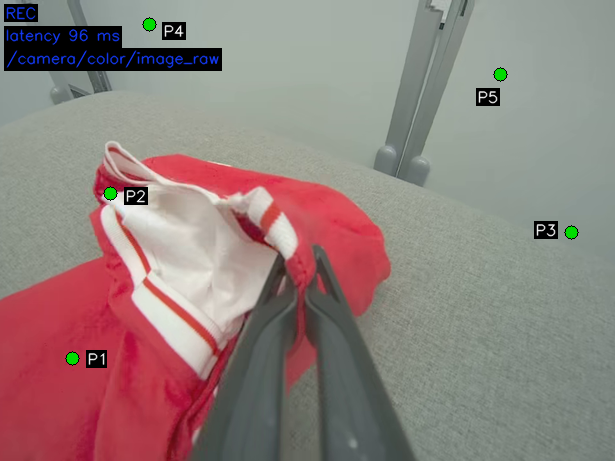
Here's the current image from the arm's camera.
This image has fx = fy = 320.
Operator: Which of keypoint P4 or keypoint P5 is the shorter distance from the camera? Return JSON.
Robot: {"answer": "keypoint P5"}
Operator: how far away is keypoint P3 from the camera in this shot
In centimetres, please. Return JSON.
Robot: {"answer_cm": 52.9}
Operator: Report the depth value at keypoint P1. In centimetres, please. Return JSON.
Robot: {"answer_cm": 15.9}
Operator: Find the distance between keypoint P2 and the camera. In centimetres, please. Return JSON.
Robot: {"answer_cm": 17.5}
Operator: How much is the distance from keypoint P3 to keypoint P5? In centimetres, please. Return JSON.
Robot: {"answer_cm": 28.3}
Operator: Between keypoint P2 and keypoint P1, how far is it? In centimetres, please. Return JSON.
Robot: {"answer_cm": 9.3}
